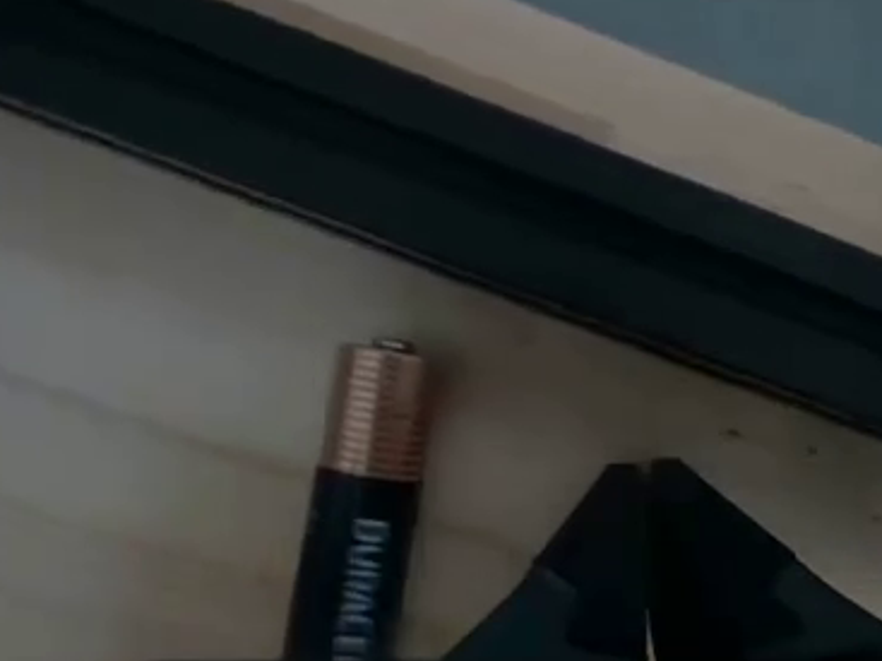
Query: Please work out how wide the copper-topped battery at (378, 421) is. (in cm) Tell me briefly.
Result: About 1.3 cm, judging by the image.
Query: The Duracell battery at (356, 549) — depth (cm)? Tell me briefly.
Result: Around 10.3 cm.
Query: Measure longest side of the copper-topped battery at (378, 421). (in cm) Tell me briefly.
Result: Looks like 1.9 cm.
